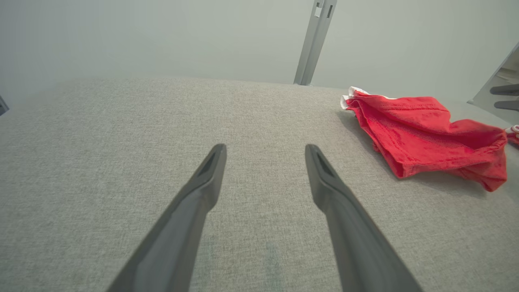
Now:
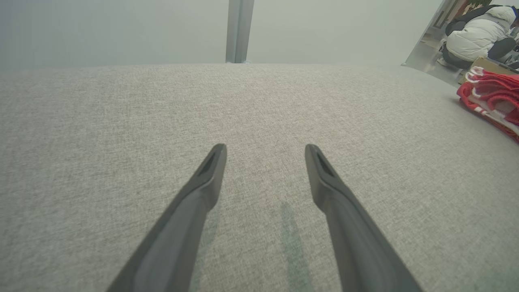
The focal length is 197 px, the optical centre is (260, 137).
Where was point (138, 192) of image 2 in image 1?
[263, 148]
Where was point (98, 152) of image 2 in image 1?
[240, 126]
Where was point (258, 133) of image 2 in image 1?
[327, 132]
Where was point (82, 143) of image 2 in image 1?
[231, 121]
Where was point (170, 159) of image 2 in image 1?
[277, 136]
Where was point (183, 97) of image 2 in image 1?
[279, 105]
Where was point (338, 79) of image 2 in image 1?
hidden
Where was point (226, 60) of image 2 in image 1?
[294, 82]
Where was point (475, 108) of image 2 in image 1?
out of view
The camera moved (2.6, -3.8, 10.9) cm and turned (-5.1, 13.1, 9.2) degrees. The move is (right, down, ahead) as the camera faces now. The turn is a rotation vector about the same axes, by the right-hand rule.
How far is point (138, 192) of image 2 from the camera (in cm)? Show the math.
Same point in image 1: (263, 148)
Lens distortion: small
Without the rotation = (263, 148) rotated by (5.1, -13.1, -9.2) degrees = (218, 134)
Shift in x = 218 − 138 = 80 px
Pixels from centre = 218 − 260 = -42 px
Depth = (focal length × move right − pixels from centre × move ahead) ÷ shift = (197 × 2.6 − (-42) × 10.9) ÷ 80 = (512.2 − (-457.8)) ÷ 80 = 970 ÷ 80 = 12.1 cm
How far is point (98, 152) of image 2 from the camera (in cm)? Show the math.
Same point in image 1: (240, 126)
Lens distortion: too large to triangulate
Depth ≈ 13.4 cm
